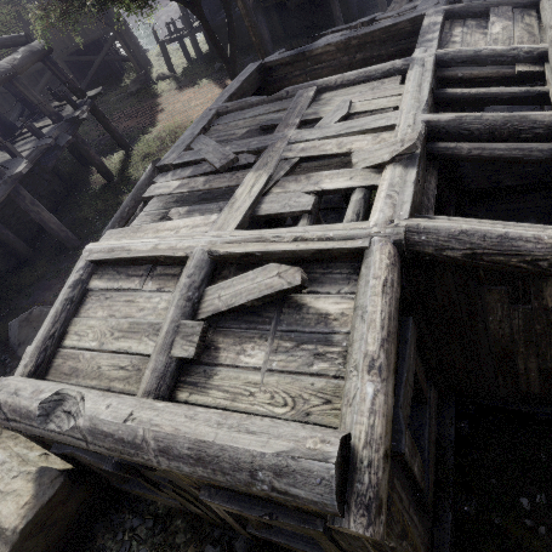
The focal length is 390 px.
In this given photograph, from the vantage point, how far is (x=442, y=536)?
4.58 meters

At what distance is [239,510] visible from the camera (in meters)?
3.72

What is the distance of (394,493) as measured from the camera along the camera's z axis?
11.4ft

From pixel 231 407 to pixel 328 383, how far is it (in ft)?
3.24

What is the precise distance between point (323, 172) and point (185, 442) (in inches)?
142

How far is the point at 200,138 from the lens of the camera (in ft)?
25.4

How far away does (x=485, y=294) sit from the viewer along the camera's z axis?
396cm

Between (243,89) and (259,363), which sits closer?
(259,363)

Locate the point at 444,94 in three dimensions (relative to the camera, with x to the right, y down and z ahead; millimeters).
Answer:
(2678, -2890, 5802)

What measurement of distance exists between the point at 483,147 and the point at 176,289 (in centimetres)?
422

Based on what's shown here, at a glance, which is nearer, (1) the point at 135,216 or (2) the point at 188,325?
(2) the point at 188,325

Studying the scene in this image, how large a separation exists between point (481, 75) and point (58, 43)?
28.9 metres

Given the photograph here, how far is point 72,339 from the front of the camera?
5.40 meters

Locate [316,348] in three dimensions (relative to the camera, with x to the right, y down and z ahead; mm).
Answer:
(389, 678, 3703)

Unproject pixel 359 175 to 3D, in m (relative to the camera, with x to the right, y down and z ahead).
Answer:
(1.09, -1.31, 4.86)

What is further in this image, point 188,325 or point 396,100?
point 396,100

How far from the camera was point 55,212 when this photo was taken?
624 inches

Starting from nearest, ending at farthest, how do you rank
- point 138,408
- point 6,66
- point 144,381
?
point 138,408 → point 144,381 → point 6,66

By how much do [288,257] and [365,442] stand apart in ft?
6.76

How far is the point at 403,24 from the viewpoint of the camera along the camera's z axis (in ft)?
26.3

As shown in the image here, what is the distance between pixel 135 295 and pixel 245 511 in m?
2.94

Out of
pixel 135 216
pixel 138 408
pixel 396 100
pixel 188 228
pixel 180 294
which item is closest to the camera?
pixel 138 408

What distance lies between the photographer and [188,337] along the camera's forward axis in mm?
4267
